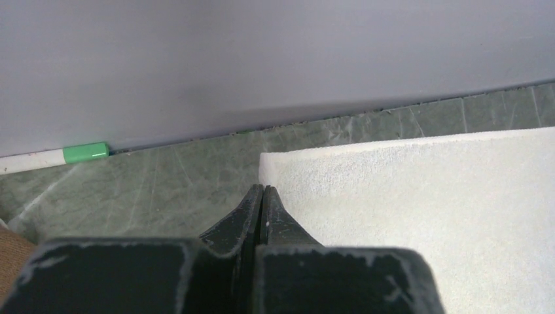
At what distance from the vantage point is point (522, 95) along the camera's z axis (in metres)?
0.412

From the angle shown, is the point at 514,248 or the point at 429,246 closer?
the point at 429,246

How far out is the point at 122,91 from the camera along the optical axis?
0.169 meters

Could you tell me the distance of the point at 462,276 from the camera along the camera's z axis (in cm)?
22.6

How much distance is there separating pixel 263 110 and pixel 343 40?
103 millimetres

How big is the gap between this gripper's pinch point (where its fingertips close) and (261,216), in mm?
47

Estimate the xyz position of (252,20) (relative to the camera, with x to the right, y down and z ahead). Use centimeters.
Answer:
(-1.2, -6.9, 14.0)

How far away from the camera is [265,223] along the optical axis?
3.67 inches

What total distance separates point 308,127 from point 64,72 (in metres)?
0.212

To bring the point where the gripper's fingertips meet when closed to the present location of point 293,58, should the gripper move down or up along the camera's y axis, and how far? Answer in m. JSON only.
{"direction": "up", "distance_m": 0.082}

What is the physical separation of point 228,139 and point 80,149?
0.123 metres

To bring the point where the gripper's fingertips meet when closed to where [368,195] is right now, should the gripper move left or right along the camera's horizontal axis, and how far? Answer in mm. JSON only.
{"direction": "right", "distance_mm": 70}

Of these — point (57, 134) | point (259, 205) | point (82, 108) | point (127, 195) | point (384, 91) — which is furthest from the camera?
point (384, 91)

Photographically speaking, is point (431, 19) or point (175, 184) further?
point (175, 184)

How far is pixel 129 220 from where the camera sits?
0.231m

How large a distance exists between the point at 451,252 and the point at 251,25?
225mm

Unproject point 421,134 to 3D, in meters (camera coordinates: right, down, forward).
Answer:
(0.176, -0.030, 0.340)

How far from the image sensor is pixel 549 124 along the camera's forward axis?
1.352ft

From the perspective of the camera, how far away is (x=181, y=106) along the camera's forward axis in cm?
20.7

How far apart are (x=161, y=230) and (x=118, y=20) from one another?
170 millimetres

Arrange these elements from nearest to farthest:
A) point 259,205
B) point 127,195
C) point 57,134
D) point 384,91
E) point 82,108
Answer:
1. point 259,205
2. point 82,108
3. point 57,134
4. point 127,195
5. point 384,91

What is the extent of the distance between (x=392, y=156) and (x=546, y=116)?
0.389 metres

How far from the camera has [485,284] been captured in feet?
0.758

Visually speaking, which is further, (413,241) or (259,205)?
(413,241)

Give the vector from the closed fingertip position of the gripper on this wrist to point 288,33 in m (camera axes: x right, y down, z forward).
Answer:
(0.013, -0.087, 0.007)

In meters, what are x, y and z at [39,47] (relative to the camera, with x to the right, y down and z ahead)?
(-0.103, -0.048, 0.121)

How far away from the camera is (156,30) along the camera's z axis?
0.129 metres
